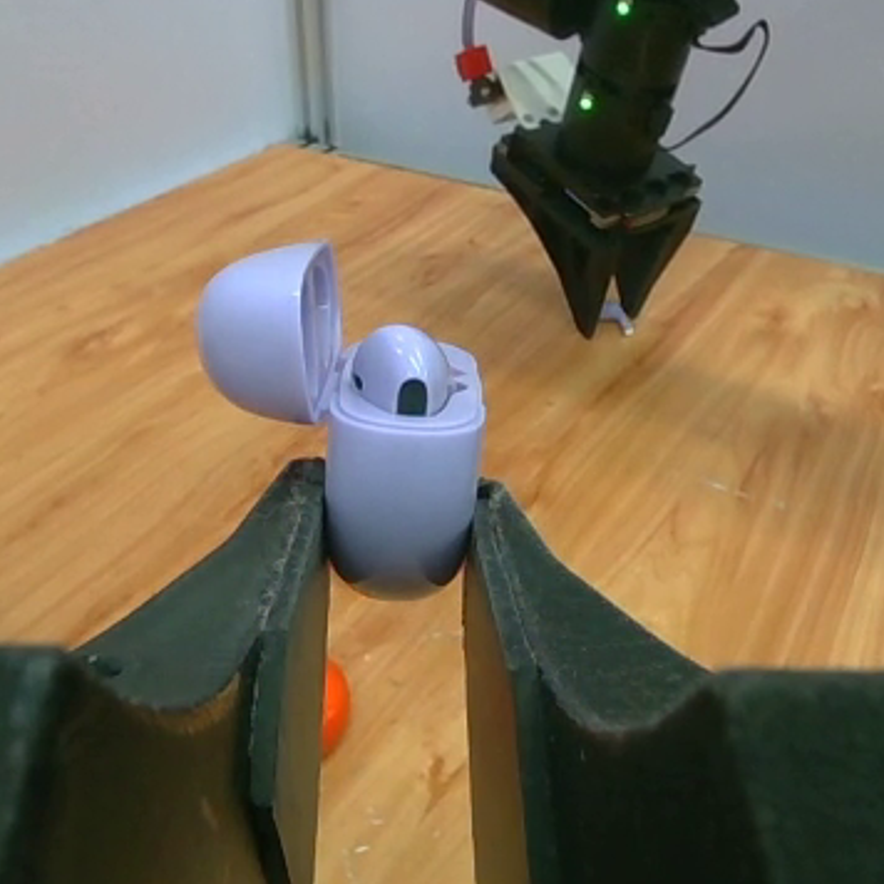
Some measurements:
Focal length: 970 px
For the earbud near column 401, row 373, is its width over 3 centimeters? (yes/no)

no

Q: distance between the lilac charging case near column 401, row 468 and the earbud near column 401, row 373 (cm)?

~1.2 centimeters

